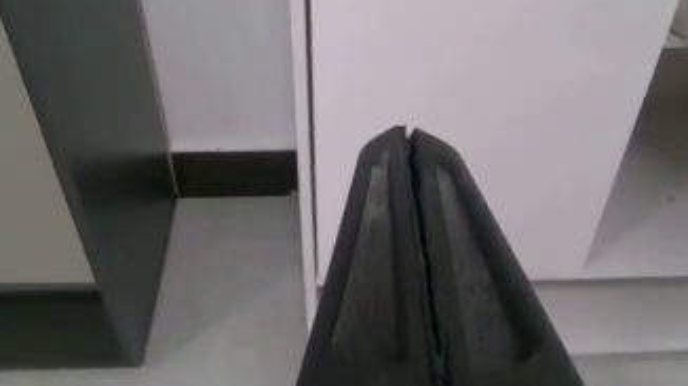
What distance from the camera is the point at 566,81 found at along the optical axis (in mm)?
547

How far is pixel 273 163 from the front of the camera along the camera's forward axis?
0.98m

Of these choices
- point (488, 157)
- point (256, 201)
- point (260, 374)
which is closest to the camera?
point (488, 157)

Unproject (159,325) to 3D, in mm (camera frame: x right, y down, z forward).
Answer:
(-226, 162, 847)

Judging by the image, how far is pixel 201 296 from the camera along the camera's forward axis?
87.4cm

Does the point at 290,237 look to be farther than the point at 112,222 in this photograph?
Yes

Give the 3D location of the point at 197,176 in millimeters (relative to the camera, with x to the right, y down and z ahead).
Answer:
(-210, -24, 988)

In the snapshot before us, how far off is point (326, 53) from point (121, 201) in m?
0.32

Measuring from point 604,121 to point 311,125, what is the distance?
0.24m

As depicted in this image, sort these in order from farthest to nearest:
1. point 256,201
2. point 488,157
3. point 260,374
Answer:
point 256,201, point 260,374, point 488,157

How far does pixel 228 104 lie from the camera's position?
91.9cm

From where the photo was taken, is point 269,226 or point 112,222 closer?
point 112,222

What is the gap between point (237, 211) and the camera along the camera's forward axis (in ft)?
3.16

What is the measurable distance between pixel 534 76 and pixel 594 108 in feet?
0.21

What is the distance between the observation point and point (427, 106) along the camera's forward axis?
1.831 ft

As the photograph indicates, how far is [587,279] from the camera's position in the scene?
71.8cm

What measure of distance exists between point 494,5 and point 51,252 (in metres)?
0.45

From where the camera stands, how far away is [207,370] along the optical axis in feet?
2.63

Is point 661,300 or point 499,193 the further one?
point 661,300

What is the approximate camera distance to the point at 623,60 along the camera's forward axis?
537 millimetres

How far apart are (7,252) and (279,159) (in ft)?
1.34

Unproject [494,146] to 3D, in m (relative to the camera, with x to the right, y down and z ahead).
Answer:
(0.127, -0.039, 0.590)

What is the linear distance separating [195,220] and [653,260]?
0.58m
